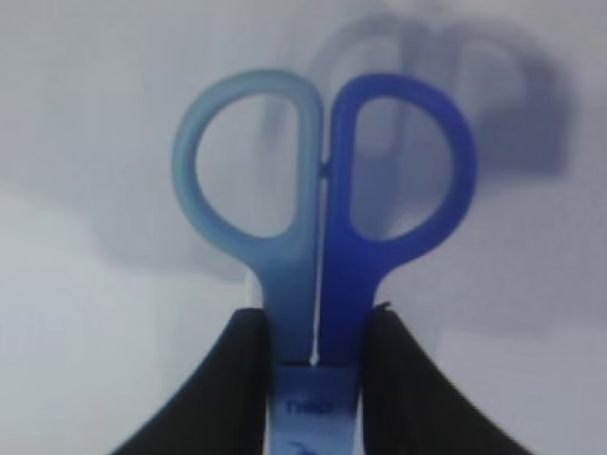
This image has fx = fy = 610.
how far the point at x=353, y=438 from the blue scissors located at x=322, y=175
Looks like 5.2 cm.
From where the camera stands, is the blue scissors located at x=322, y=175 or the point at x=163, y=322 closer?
The blue scissors located at x=322, y=175 is in front.
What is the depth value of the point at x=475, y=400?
The point at x=475, y=400 sits about 15.8 cm away.
